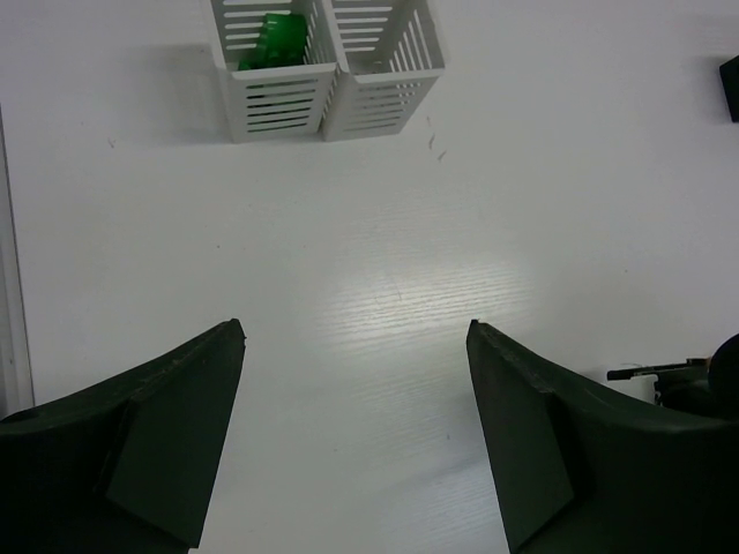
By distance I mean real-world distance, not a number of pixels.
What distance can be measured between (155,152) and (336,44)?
0.174 metres

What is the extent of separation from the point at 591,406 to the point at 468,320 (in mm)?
344

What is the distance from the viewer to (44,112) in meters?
0.349

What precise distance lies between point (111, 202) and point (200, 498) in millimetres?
309

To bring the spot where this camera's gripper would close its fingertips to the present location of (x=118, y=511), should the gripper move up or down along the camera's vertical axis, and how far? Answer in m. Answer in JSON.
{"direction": "down", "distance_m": 0.022}

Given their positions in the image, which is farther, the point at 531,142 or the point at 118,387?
the point at 531,142

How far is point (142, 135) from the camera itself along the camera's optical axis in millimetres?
366

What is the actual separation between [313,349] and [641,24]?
1.798 feet

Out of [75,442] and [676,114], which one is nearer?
[75,442]

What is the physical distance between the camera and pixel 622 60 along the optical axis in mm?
524

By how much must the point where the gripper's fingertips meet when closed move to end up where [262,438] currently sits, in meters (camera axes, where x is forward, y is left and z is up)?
(0.204, 0.080, -0.107)

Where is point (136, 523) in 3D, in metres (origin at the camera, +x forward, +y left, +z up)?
(0.085, 0.045, -0.046)

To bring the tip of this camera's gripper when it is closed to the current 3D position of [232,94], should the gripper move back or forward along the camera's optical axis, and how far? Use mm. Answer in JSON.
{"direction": "forward", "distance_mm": 158}

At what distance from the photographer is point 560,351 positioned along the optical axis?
438mm

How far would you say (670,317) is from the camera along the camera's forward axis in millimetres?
481

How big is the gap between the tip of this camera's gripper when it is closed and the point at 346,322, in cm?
23.9

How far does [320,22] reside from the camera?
323 millimetres

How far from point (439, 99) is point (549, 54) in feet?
0.504

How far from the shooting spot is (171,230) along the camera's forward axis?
0.360m

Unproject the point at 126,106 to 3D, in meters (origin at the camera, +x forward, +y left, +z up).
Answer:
(0.366, 0.202, 0.140)

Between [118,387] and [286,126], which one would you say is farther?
[286,126]

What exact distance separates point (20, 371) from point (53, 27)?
0.891 feet

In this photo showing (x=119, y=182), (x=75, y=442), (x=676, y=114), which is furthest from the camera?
(x=676, y=114)

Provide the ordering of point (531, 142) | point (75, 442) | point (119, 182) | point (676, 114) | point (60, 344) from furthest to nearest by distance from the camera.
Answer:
point (676, 114), point (531, 142), point (119, 182), point (60, 344), point (75, 442)

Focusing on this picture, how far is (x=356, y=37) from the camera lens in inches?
15.30

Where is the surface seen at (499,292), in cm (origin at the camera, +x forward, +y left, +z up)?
(43.0, -11.9, -1.4)

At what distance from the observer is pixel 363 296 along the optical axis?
394 millimetres
